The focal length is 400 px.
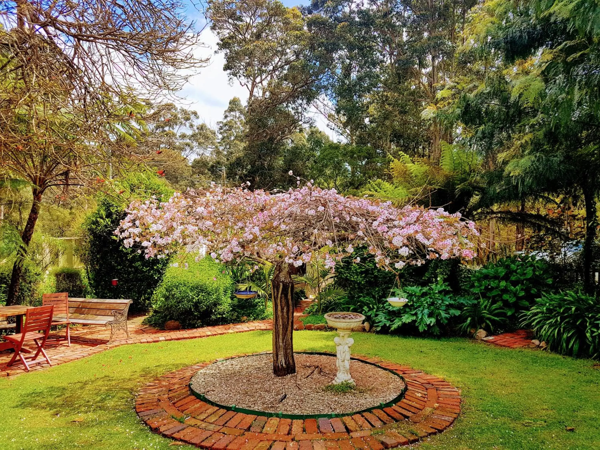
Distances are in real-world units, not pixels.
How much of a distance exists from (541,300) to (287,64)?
15.7 m

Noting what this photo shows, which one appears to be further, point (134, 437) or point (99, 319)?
point (99, 319)

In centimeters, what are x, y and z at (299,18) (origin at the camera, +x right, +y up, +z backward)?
(-2, 967, -1858)

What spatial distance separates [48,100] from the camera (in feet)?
12.0

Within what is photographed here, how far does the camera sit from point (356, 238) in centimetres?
338

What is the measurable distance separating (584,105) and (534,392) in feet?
11.9

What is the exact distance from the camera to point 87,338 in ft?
22.2

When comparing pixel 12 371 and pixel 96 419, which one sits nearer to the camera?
pixel 96 419

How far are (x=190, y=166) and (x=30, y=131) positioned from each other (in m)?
23.1

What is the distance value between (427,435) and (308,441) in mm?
889

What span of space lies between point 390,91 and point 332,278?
10.7m

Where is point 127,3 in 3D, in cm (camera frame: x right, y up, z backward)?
(-168, 215, -387)

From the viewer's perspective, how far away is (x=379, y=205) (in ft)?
12.0

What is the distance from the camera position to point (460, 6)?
16.4m

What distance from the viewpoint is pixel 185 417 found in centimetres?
326

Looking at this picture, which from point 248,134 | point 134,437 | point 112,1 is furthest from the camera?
point 248,134

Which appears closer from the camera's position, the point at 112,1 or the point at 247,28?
the point at 112,1

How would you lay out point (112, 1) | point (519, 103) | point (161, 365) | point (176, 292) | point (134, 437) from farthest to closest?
point (176, 292)
point (519, 103)
point (161, 365)
point (112, 1)
point (134, 437)

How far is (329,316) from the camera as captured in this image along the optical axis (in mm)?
3900

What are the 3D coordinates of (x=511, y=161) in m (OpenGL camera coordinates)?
(3.31, 0.99, -6.22)

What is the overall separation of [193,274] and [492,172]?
5776mm

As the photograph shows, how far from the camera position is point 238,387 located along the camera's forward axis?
3805mm

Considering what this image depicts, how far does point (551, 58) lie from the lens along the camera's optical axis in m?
5.22
